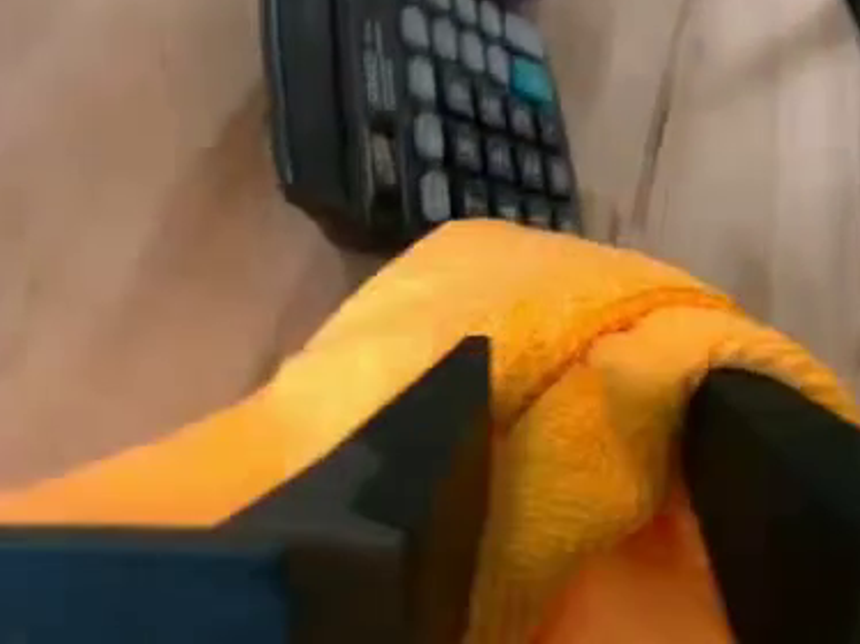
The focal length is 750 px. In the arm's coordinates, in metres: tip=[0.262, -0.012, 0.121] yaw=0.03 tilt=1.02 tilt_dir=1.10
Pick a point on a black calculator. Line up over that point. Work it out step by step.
Black calculator: pixel (426, 102)
Spot straight below the gripper: (580, 366)
Offset right in the picture ≈ 0.033 m, ignoring height (the point only appears left of the landing spot because of the viewpoint)
Offset up in the picture ≈ 0.133 m
Picture right, in the arm's axes = (cos(yaw), sin(yaw)) = (cos(0.03), sin(0.03)) = (1.000, 0.030)
Picture up, in the arm's axes = (-sin(yaw), cos(yaw)) = (-0.030, 1.000)
Move = offset right × picture right + offset up × picture up = 0.033 × (1.000, 0.030) + 0.133 × (-0.030, 1.000) = (0.029, 0.134) m
Goal = tip + move = (0.262, -0.012) + (0.029, 0.134) = (0.291, 0.122) m
Length of the move = √(0.029² + 0.134²) = 0.137 m
Lined up to begin with (within 0.02 m)? 0.137 ≥ 0.02, so no
